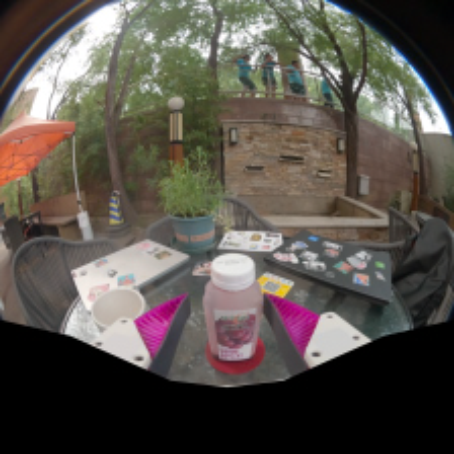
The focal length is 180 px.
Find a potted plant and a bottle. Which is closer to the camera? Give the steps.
Potted plant: at (191, 195), depth ~ 49.8 cm
Bottle: at (232, 298), depth ~ 14.1 cm
Depths: 14.1 < 49.8
Answer: bottle
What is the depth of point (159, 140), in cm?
268.6
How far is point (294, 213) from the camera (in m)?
3.386
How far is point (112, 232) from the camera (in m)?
2.475
